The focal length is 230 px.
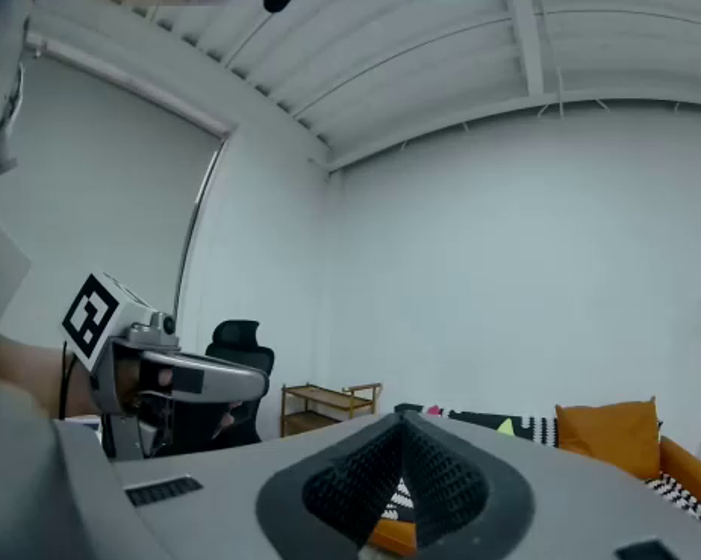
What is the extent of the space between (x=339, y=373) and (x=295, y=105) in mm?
2299

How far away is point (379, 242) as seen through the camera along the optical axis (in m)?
1.79

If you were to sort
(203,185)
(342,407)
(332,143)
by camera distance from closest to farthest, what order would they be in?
(342,407)
(203,185)
(332,143)

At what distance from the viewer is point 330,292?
6.602ft

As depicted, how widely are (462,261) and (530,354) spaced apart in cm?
69.7

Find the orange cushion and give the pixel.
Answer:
(604, 438)

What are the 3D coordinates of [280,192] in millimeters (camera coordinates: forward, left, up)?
(1896, 593, 722)

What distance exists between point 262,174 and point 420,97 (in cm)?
135.7

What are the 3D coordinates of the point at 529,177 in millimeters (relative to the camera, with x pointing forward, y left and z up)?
(1122, -1095, 689)

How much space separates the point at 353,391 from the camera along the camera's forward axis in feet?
4.48

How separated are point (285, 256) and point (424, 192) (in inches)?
47.12

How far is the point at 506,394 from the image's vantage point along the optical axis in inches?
38.32

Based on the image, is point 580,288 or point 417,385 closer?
point 580,288

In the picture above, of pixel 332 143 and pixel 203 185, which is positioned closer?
pixel 203 185

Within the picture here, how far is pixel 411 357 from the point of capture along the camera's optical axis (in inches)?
55.40

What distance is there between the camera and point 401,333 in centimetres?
148.9

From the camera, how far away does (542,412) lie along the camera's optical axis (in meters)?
0.82

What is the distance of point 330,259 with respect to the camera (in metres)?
2.10
